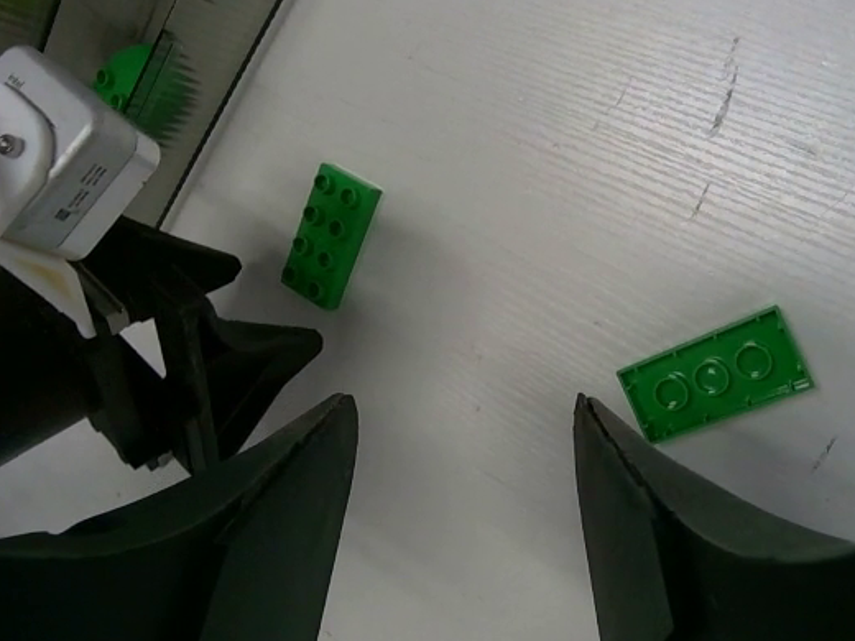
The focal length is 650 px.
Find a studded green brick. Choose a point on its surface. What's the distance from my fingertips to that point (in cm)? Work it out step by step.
Where the fingertips would meet: at (464, 410), depth ≈ 14.9 cm
Studded green brick: at (331, 234), depth ≈ 30.3 cm
Forward = object depth - fingertip depth = 30.3 - 14.9 = 15.4 cm
Right of the fingertips ≈ -7.0 cm
Down from the fingertips ≈ -6.6 cm
Total distance = sqrt(forward^2 + right^2 + down^2) = sqrt(15.4^2 + (-7.0)^2 + (-6.6)^2) = 18.2 cm
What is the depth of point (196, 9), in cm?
27.8
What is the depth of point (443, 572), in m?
0.31
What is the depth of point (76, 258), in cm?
18.8
